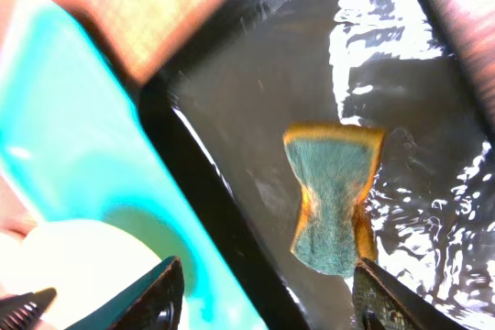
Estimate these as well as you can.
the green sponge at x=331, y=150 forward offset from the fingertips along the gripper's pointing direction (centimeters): 7.9
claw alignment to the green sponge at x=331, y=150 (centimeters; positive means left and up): [-3.5, 1.0]
